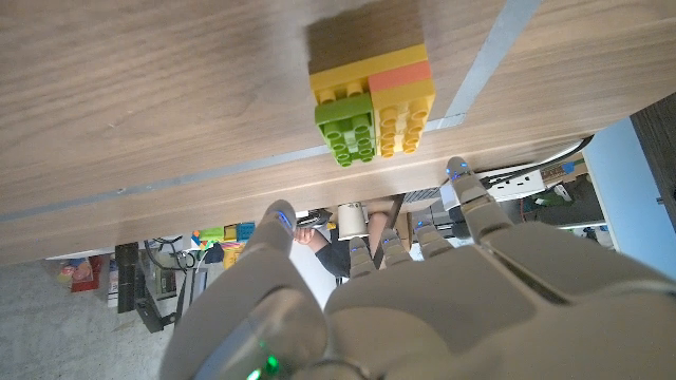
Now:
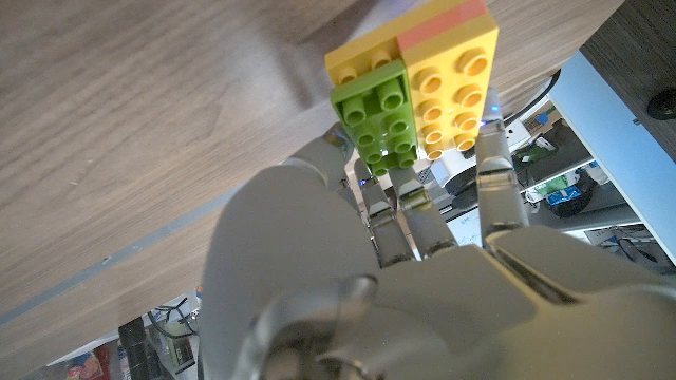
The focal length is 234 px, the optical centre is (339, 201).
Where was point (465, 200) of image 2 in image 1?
[463, 229]
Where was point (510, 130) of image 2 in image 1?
[527, 178]
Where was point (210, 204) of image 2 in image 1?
[225, 169]
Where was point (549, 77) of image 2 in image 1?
[580, 139]
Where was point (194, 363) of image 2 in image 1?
[176, 296]
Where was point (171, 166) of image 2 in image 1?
[199, 131]
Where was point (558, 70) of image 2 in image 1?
[590, 135]
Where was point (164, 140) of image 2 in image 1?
[198, 110]
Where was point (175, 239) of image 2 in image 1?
[186, 189]
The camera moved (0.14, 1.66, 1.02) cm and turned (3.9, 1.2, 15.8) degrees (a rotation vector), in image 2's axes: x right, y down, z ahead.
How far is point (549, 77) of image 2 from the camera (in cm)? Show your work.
In image 1: (580, 139)
Lens distortion: small, but non-square pixels can throw off triangulation
Estimated depth ≈ 31.9 cm
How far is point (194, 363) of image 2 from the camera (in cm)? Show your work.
In image 1: (176, 296)
Lens distortion: small, but non-square pixels can throw off triangulation
Estimated depth ≈ 103.7 cm
